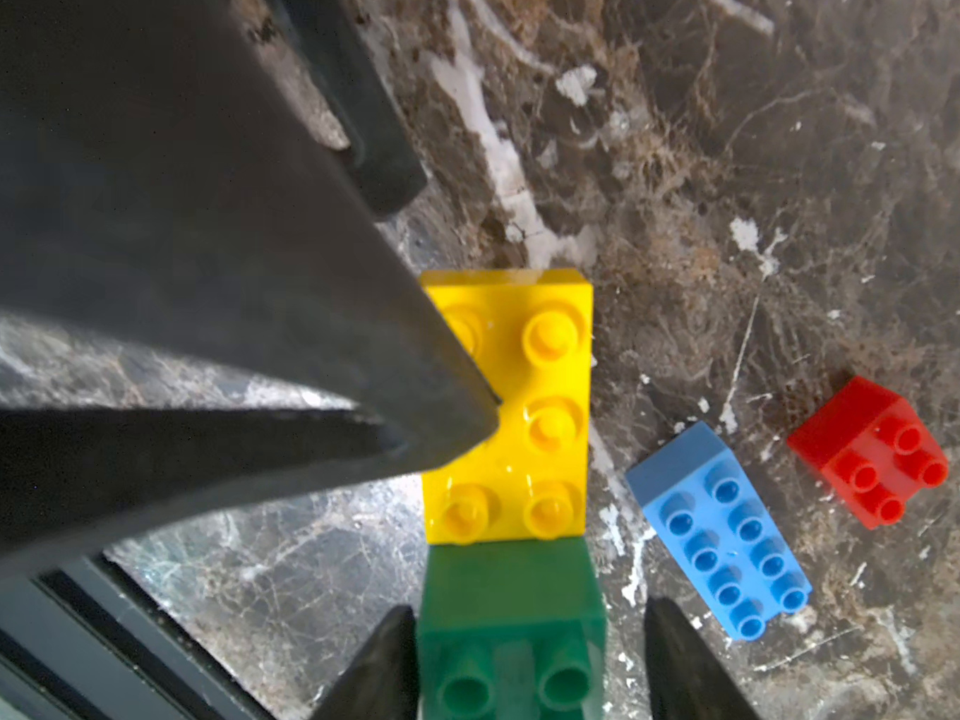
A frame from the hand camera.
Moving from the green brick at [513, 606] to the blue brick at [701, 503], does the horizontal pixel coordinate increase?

yes

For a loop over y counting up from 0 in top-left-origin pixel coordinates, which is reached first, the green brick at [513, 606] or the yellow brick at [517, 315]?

the yellow brick

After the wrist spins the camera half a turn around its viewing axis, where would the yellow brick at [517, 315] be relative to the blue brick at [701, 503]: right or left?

right

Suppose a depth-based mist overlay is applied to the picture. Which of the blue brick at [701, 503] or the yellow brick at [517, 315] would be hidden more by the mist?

the blue brick

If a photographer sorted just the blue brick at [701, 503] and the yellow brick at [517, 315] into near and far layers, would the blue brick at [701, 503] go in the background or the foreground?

the background

